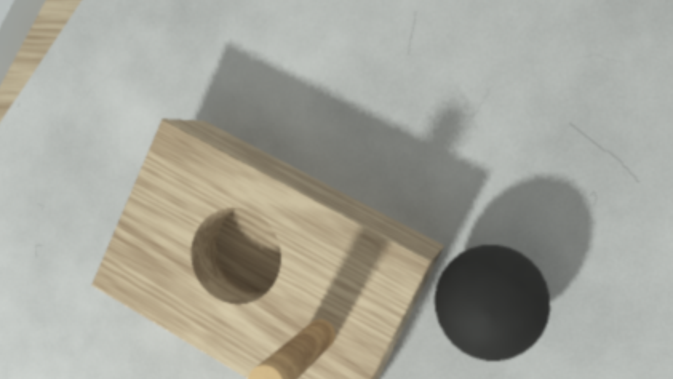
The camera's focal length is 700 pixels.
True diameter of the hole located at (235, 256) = 0.03 meters
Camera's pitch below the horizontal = 73°
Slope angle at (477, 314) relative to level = 10°
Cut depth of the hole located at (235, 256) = 0.02 meters
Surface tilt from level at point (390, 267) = 0°
